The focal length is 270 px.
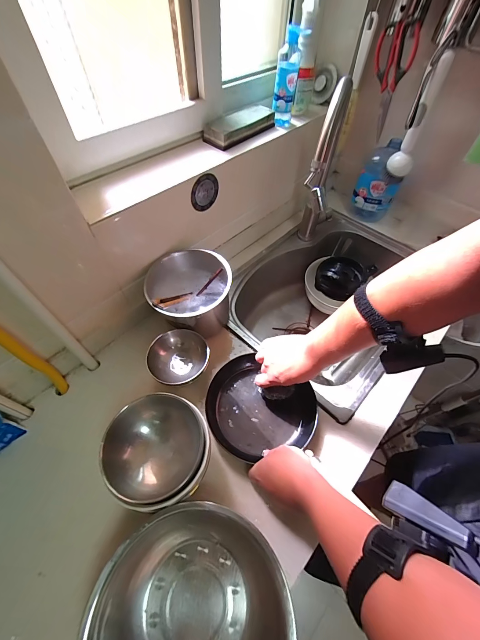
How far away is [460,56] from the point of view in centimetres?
53.9

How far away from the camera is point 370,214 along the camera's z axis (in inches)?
34.16

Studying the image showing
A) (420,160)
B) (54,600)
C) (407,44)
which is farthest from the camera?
(420,160)

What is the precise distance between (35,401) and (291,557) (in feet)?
1.747

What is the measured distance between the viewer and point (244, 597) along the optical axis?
14.89 inches

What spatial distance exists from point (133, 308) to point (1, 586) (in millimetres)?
474

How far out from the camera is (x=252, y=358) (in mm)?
536

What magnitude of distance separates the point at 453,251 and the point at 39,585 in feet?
2.237

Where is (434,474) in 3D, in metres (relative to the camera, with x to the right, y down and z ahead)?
(0.381, 0.303, 0.525)

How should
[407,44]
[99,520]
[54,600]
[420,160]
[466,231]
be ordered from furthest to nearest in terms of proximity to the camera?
[420,160] > [407,44] > [99,520] > [54,600] > [466,231]

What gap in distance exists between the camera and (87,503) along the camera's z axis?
18.76 inches

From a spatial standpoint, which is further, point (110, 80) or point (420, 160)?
point (420, 160)

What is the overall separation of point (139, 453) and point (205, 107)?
68.2cm

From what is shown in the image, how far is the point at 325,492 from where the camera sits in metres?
0.324

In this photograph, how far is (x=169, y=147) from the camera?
0.583 m

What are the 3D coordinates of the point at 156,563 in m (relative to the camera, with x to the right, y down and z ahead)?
(-0.115, 0.336, 0.370)

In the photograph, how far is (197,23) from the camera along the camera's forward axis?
1.540ft

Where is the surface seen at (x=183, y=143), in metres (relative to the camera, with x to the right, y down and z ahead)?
(-0.125, -0.391, 0.596)

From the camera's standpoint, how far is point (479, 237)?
0.791 ft

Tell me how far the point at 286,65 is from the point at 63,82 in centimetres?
52.2

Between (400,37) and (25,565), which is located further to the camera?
(400,37)

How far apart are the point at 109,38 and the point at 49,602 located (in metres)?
1.006

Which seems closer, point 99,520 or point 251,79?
point 99,520
